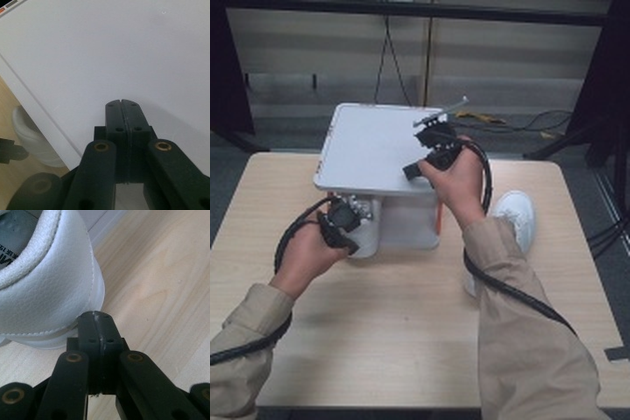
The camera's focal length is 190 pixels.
measured depth of the surface at (177,375)	17 cm.
further back: the surface at (77,354) or the surface at (93,231)	The surface at (93,231).
range to the surface at (117,303)	17 cm.
the surface at (206,266) camera depth	18 cm.
